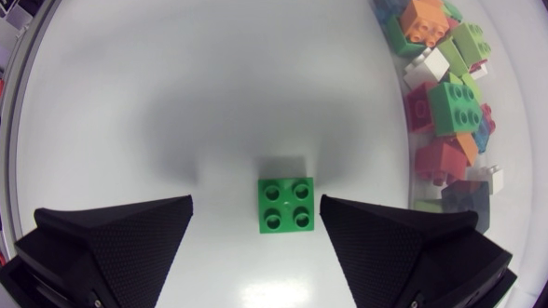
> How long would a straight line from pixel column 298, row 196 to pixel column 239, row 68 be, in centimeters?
9.7
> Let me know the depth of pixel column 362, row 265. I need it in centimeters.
6.8
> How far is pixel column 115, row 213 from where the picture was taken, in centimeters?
5.0
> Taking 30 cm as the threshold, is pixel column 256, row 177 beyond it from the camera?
No.
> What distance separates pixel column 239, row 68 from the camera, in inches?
5.6
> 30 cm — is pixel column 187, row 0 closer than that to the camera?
Yes.
